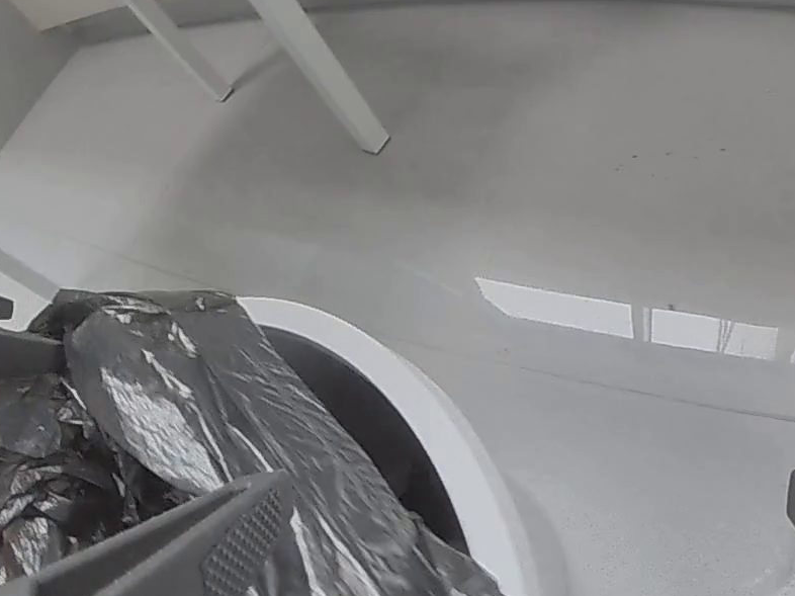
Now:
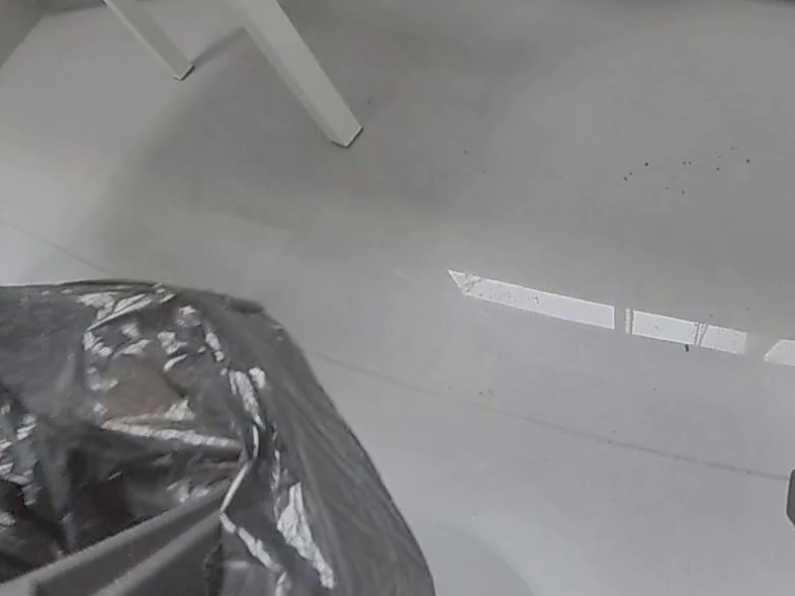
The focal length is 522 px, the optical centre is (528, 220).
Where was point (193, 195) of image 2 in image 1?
[240, 202]
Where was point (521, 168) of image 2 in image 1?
[528, 166]
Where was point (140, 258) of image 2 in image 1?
[192, 258]
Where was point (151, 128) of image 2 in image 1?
[196, 145]
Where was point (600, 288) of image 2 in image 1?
[597, 262]
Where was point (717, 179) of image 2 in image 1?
[697, 167]
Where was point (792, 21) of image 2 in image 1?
[766, 27]
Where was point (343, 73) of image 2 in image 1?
[370, 91]
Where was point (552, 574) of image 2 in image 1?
[561, 503]
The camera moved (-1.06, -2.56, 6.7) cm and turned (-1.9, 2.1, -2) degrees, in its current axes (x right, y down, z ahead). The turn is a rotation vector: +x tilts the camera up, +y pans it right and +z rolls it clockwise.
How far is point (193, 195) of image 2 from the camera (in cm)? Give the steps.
Same point in image 1: (240, 202)
Lens distortion: too large to triangulate
Depth by eye ~ 48.8 cm
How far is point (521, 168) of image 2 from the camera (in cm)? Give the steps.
Same point in image 1: (528, 166)
Lens distortion: small
Without the rotation = (528, 166) rotated by (1.9, -2.1, 2) degrees = (511, 148)
Parallax in y = 148 - 168 = -20 px
Pixels from centre = 148 - 220 = -72 px
Depth = (focal length * move down - pixels from centre * move ahead) / parallax = (522 * (-2.56) - (-72) * 6.7) / (-20) = (-1336.32 - (-482.4)) / (-20) = -853.92 / (-20) = 42.7 cm
